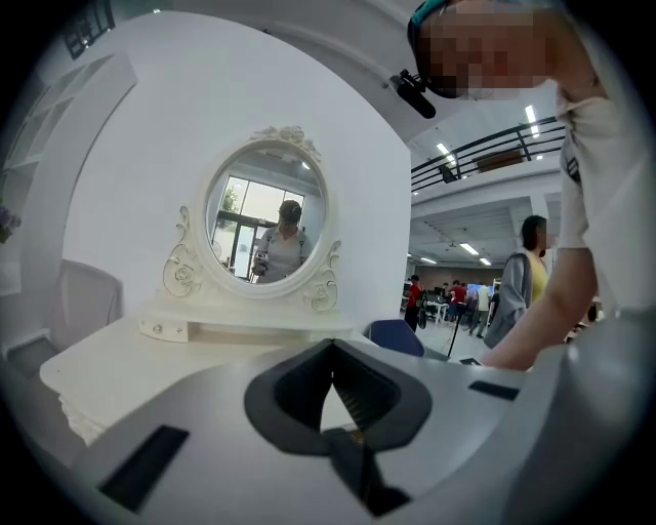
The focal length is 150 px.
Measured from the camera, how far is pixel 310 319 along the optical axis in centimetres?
54.7

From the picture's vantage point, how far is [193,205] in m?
0.40

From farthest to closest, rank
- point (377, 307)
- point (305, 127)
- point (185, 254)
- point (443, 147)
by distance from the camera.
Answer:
point (443, 147)
point (377, 307)
point (305, 127)
point (185, 254)

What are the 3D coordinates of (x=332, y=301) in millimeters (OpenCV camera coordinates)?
(17, 160, 625)

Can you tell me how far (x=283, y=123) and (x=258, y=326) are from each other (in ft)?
2.52

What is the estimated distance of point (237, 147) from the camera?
0.43 metres

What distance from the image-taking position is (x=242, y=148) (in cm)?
44.4

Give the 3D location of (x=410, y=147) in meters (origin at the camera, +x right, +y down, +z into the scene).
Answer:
(2.353, -3.342, 3.513)

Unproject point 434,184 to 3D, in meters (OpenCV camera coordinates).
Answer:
(2.162, -1.627, 2.603)

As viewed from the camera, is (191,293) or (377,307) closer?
(191,293)

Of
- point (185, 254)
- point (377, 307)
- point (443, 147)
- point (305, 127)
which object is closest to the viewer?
point (185, 254)

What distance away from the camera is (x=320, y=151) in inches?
22.68

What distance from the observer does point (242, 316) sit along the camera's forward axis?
0.44 m

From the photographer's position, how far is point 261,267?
53.4cm

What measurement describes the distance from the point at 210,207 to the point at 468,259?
6648 millimetres

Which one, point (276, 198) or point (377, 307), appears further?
point (377, 307)

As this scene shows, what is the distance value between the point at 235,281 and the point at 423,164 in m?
3.95

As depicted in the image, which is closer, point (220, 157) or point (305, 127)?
point (220, 157)

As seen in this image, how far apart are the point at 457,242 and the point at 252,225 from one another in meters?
4.68

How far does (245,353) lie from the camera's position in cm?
38.4

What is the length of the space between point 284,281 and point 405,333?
73.1 cm

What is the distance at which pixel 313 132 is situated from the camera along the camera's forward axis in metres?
0.56

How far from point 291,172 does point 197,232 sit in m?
0.41
